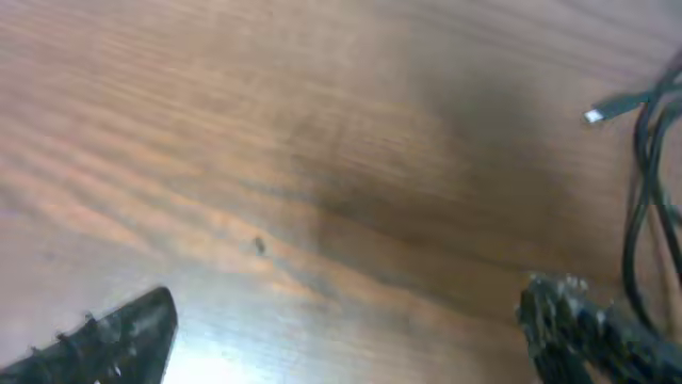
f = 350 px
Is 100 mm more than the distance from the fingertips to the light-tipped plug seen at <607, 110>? No
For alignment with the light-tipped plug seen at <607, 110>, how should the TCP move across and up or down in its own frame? Right 173 mm, then up 27 mm
